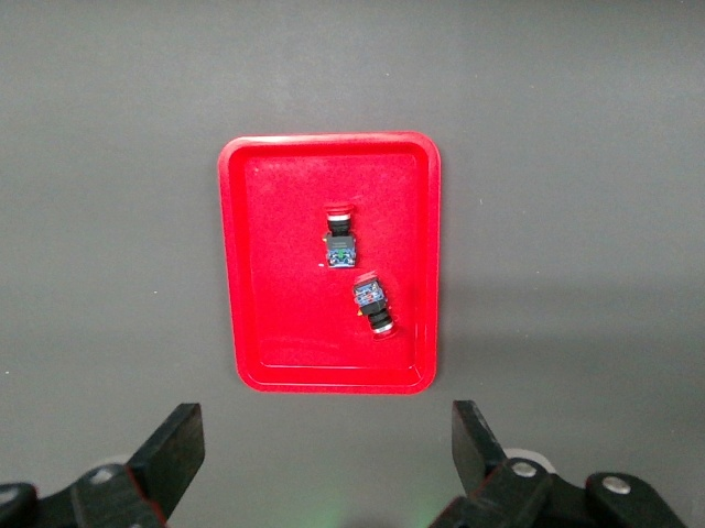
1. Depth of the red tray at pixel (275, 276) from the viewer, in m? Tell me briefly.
About 0.566 m.
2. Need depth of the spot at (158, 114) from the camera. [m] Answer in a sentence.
That's 0.529 m.
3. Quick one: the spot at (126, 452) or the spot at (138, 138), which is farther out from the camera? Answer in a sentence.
The more distant is the spot at (126, 452).
